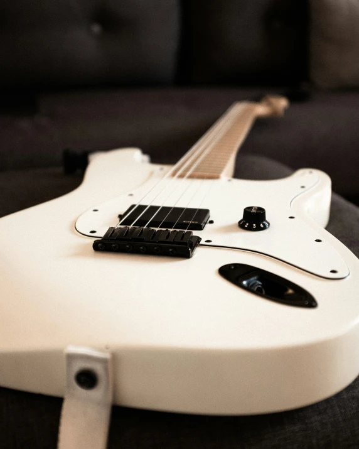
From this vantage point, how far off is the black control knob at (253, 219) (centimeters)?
68.0 centimeters
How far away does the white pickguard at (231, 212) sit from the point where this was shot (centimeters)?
72.7 centimeters
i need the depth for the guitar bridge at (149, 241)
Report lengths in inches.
25.7 inches
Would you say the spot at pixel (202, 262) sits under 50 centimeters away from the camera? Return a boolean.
False
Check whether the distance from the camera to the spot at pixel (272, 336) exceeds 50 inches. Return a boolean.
False
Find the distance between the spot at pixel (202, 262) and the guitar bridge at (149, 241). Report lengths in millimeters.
54 millimeters
